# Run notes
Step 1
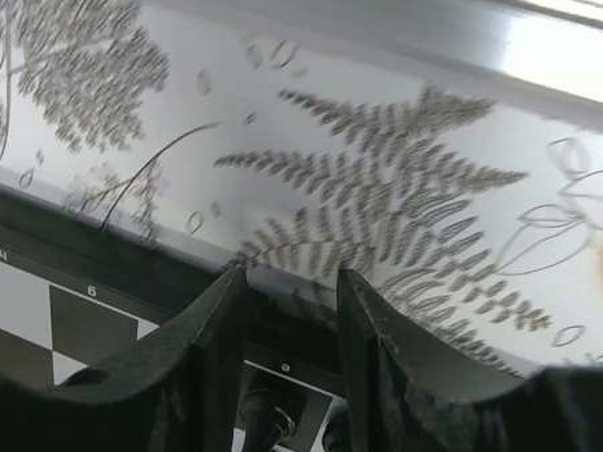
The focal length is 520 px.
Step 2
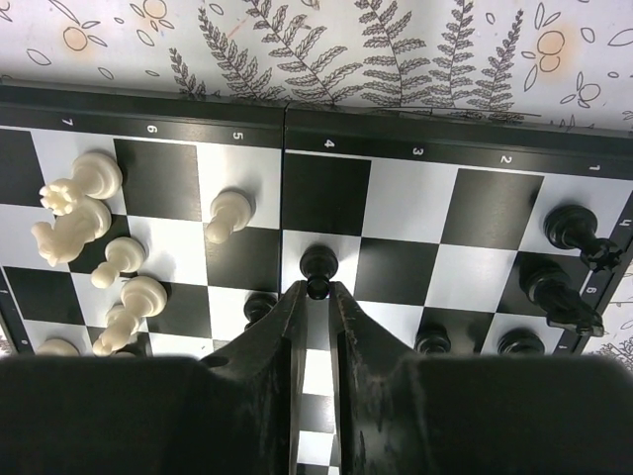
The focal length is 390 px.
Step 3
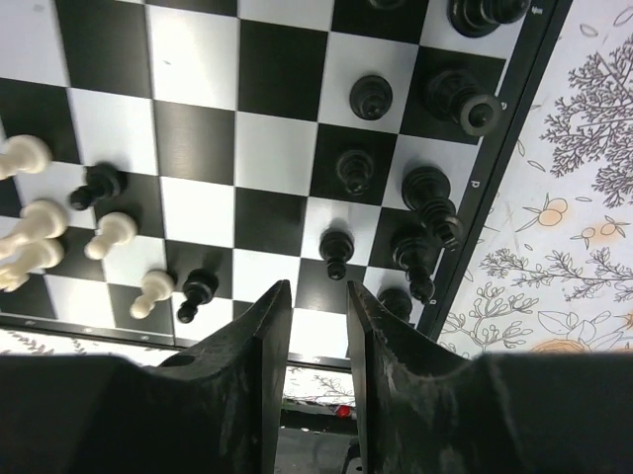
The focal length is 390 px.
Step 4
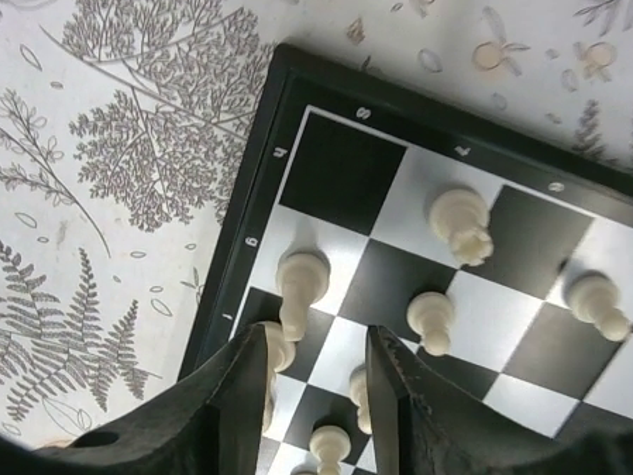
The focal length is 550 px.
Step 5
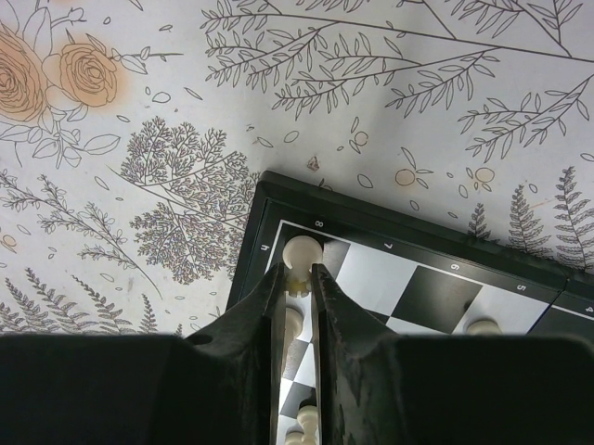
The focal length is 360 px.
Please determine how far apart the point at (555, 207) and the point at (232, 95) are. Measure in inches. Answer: Somewhere around 5.9 in.
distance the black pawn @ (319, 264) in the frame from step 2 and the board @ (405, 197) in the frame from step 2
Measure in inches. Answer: Around 1.7 in.
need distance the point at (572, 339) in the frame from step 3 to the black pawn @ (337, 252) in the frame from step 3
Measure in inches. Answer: Just about 6.3 in.
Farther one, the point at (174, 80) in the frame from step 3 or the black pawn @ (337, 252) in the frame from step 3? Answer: The black pawn @ (337, 252) in the frame from step 3 sits farther back.
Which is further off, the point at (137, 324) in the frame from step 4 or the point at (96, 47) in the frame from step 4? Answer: My answer is the point at (137, 324) in the frame from step 4.
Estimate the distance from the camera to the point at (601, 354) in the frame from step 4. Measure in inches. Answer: 7.4 in, roughly.
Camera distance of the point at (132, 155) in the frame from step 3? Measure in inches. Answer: 6.3 in from the camera.
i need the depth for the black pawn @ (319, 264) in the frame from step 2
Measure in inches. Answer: Somewhere near 6.1 in.
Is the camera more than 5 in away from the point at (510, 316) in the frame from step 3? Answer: Yes
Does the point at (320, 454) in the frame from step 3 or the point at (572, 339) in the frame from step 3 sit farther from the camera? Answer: The point at (320, 454) in the frame from step 3 is further.
